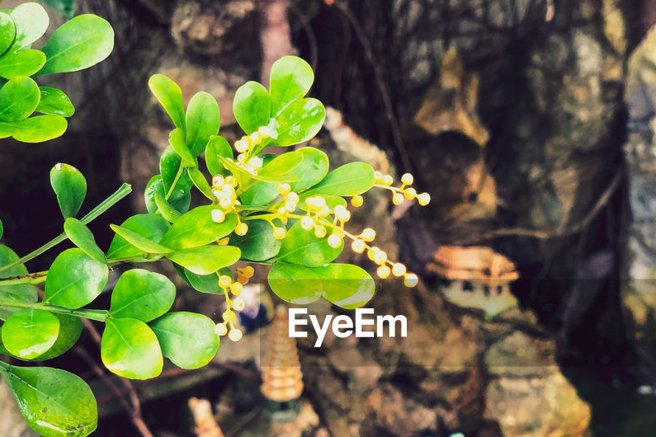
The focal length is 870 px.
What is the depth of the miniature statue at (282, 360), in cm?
71.8
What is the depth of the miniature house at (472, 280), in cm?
86.2
